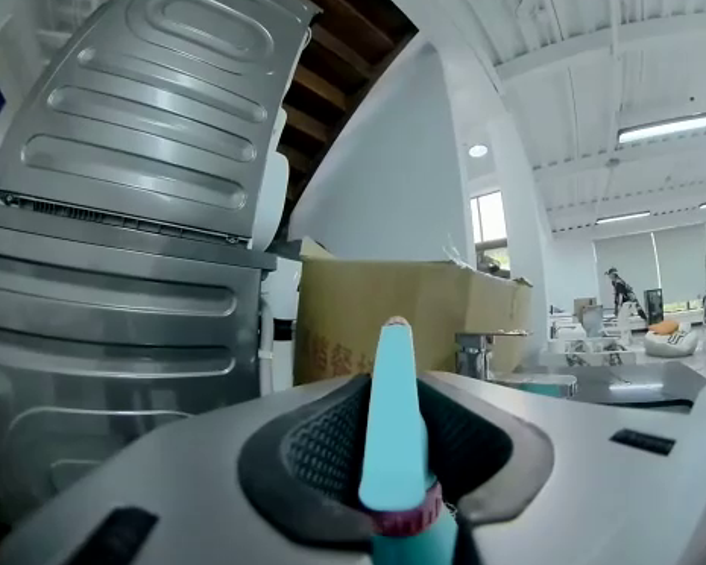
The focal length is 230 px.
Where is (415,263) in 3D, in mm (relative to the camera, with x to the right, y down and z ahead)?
(109, -33, 390)

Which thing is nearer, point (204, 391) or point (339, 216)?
point (204, 391)

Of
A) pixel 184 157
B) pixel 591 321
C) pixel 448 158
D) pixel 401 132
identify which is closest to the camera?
pixel 184 157

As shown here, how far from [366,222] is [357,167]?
46.0 cm

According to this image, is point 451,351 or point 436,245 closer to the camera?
point 451,351

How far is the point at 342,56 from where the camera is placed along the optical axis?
3.456 ft

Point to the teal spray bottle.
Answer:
(393, 445)

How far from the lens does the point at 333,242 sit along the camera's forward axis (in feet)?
5.38

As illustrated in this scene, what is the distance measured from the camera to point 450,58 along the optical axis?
3.377 ft

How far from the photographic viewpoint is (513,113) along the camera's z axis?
148.3cm

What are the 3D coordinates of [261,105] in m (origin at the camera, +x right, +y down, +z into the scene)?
(-0.200, -0.359, 0.389)

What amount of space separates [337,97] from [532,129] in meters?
2.12

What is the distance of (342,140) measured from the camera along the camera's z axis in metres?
1.69

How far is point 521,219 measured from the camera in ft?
4.47

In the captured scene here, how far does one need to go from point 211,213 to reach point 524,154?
212.3cm

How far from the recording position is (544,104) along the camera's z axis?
134.9 cm

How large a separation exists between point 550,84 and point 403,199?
1889mm

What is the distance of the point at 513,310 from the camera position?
18.58 inches
